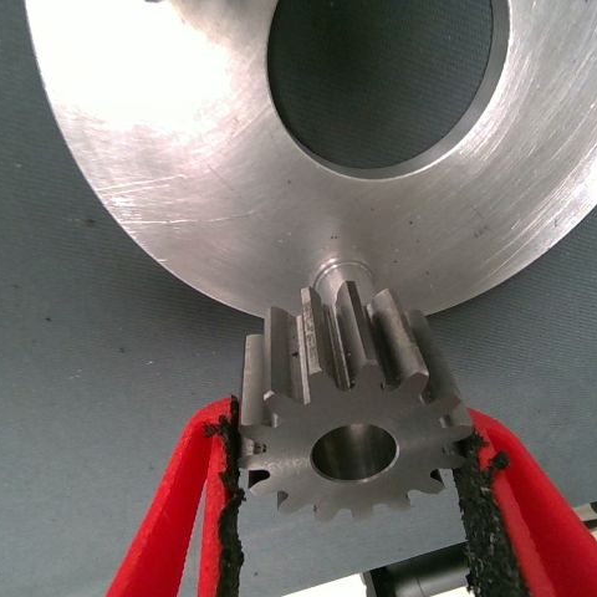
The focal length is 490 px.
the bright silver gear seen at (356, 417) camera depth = 8.0 centimetres.
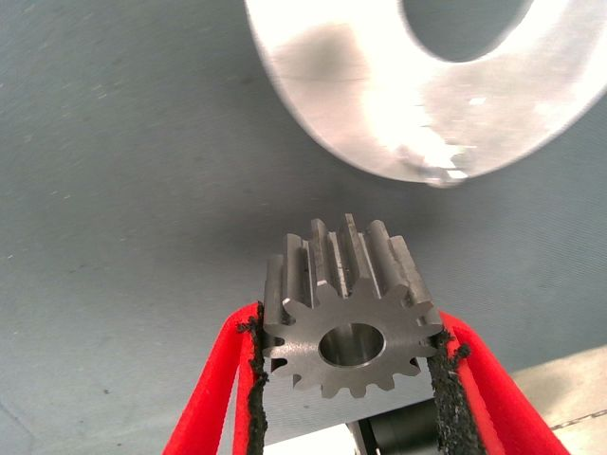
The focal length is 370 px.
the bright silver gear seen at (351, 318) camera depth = 8.1 centimetres.
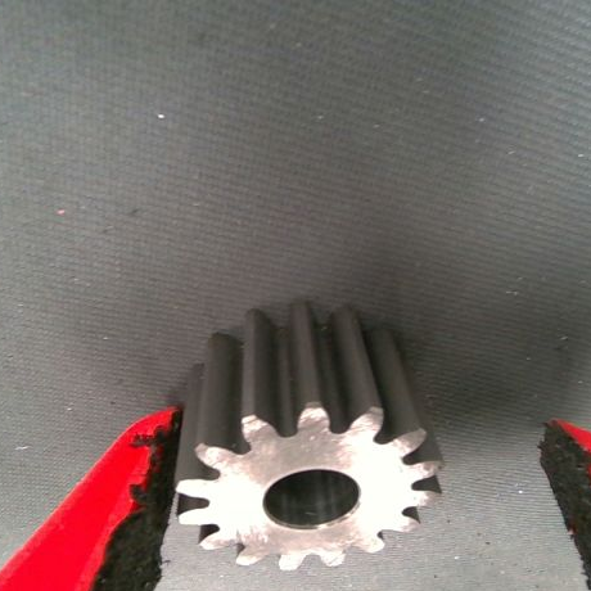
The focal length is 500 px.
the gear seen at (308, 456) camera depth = 7.0 centimetres.
